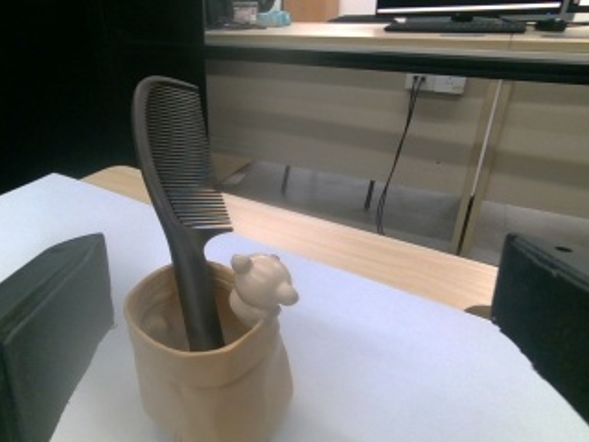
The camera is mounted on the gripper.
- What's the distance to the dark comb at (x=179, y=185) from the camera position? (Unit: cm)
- Maybe 22.8 cm.
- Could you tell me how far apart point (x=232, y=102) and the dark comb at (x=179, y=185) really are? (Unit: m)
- About 1.497 m apart.
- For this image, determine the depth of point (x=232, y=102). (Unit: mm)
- 1637 mm from the camera.
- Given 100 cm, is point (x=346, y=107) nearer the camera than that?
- No.
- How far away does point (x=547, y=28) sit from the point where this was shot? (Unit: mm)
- It's about 1278 mm away.
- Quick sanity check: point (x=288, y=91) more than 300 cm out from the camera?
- No.
